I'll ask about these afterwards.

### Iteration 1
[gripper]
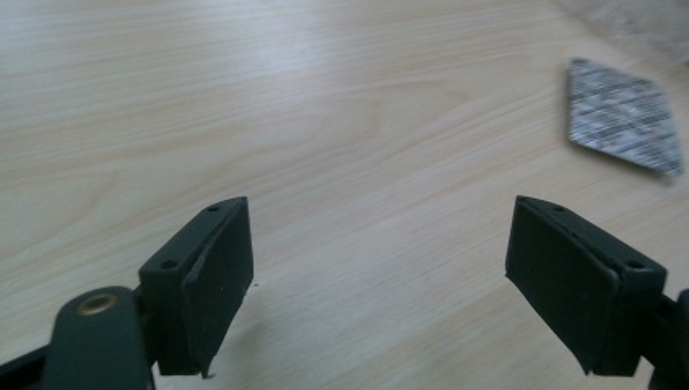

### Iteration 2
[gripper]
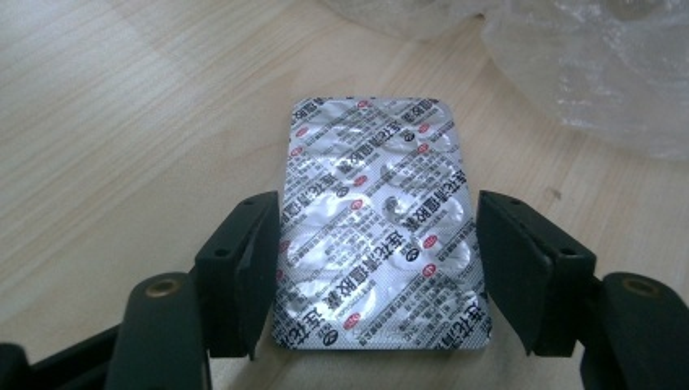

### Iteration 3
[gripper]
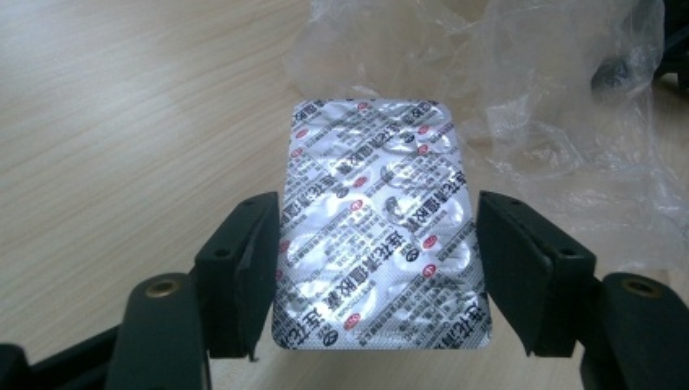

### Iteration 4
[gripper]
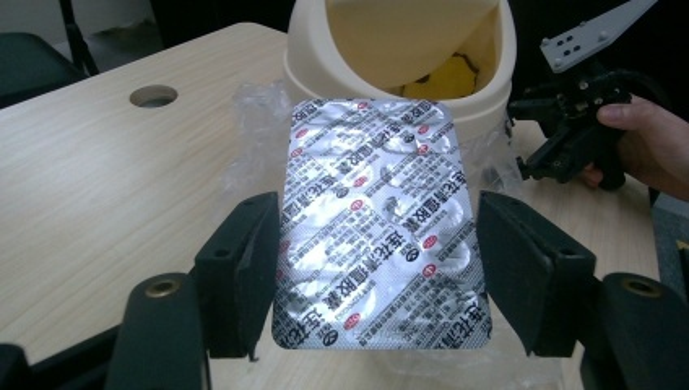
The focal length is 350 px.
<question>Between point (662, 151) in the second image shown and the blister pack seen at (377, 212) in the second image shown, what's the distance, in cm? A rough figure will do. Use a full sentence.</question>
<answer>The blister pack seen at (377, 212) in the second image shown lies at a distance from point (662, 151) in the second image shown of about 11 cm.</answer>
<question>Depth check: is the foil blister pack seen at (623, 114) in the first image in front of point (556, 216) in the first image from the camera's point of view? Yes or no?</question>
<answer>No.</answer>
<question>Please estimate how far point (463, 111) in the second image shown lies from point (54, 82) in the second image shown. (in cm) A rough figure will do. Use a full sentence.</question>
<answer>A straight line from point (463, 111) in the second image shown to point (54, 82) in the second image shown would be 17 cm long.</answer>
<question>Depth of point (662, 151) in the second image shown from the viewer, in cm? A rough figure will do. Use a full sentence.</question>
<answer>The camera is separated from point (662, 151) in the second image shown by 13 cm.</answer>
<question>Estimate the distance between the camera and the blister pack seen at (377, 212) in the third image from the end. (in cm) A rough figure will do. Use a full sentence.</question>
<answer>The scene depth at the blister pack seen at (377, 212) in the third image from the end is 11 cm.</answer>
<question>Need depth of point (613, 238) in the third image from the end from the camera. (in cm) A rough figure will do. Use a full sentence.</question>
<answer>Measured from the camera, point (613, 238) in the third image from the end is 11 cm away.</answer>
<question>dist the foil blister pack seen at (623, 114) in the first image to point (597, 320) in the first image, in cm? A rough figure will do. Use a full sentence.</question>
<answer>A string stretched from the foil blister pack seen at (623, 114) in the first image to point (597, 320) in the first image would measure 18 cm.</answer>
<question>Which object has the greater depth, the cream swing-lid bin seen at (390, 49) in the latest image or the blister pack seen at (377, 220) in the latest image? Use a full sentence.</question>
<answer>As for the cream swing-lid bin seen at (390, 49) in the latest image and the blister pack seen at (377, 220) in the latest image, the farther away is the cream swing-lid bin.</answer>
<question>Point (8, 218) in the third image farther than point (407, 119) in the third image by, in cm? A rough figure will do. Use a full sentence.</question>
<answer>The distance from the camera to point (8, 218) in the third image minus the distance to point (407, 119) in the third image comes out to 4 cm.</answer>
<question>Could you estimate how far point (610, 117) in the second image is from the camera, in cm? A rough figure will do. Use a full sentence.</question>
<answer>Measured from the camera, point (610, 117) in the second image is 12 cm away.</answer>
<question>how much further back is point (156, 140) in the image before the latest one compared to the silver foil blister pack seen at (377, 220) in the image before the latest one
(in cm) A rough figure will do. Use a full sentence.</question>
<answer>The camera's distance to point (156, 140) in the image before the latest one is greater than its distance to the silver foil blister pack seen at (377, 220) in the image before the latest one by 11 cm.</answer>
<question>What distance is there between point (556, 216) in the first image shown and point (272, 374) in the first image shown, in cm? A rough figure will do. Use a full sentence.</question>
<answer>Point (556, 216) in the first image shown and point (272, 374) in the first image shown sit about 9 cm from each other.</answer>
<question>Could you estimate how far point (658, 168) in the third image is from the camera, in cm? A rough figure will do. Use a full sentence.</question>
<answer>Point (658, 168) in the third image is at a depth of 24 cm.</answer>
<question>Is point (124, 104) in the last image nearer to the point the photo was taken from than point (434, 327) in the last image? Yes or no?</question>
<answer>No.</answer>
